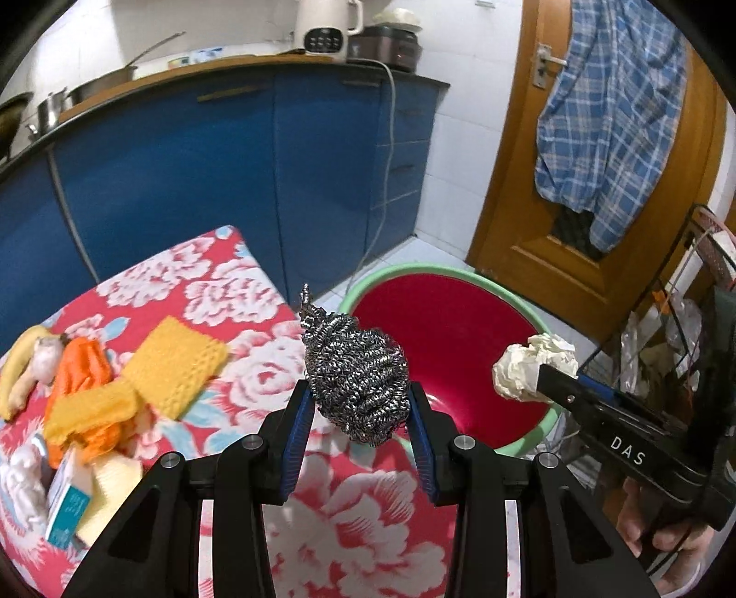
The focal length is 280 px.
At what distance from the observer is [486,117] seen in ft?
2.691

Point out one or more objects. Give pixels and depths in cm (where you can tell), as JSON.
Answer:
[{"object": "banana", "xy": [19, 364]}, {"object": "orange cloth", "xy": [81, 364]}, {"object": "steel wool scourer", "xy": [357, 382], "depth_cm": 10.1}, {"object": "small teal-and-white box", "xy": [65, 506]}, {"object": "table", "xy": [239, 285], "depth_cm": 27.7}]

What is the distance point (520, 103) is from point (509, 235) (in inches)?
21.06

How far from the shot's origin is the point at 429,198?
1.205 metres

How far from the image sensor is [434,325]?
39.5 centimetres

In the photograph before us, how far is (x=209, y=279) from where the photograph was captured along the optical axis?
0.924 ft

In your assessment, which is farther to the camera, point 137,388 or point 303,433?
point 137,388

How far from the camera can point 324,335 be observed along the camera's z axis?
0.388ft

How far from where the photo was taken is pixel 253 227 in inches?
24.85

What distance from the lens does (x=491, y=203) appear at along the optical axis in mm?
975

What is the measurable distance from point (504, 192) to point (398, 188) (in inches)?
16.46

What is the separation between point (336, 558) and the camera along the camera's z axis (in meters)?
0.123

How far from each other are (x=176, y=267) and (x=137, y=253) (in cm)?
25.2

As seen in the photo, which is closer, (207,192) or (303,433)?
(303,433)

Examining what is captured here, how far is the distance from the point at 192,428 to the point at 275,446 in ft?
0.467

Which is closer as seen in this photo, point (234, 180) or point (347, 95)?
point (234, 180)

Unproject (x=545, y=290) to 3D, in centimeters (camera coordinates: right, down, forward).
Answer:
(77.3, -10.1, 101.6)

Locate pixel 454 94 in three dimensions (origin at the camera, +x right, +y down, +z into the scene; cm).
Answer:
(36.9, -87.6, 83.0)
